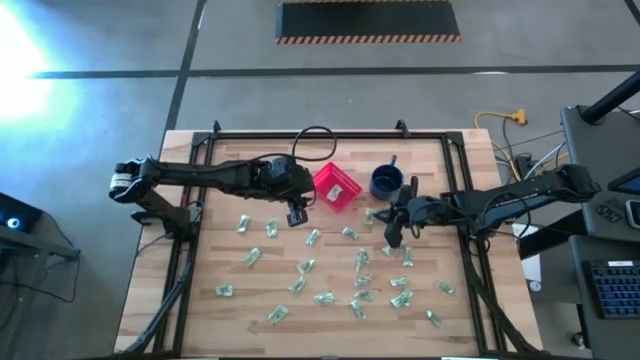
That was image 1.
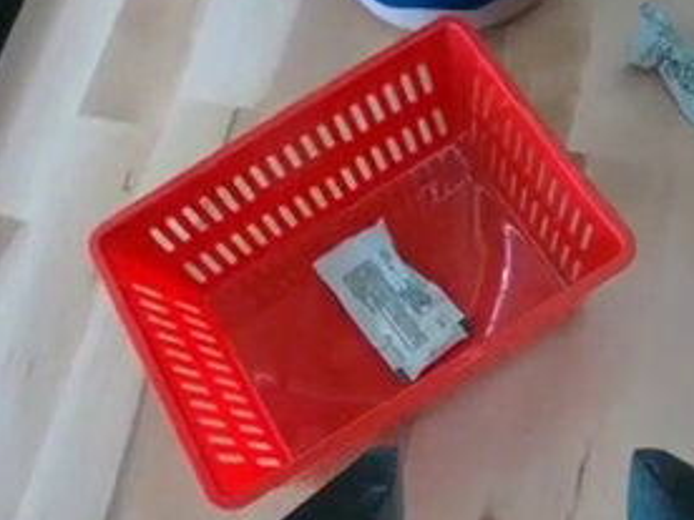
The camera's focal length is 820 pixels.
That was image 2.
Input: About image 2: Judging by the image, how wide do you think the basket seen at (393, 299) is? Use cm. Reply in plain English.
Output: The basket seen at (393, 299) has a width of 15.1 centimeters.
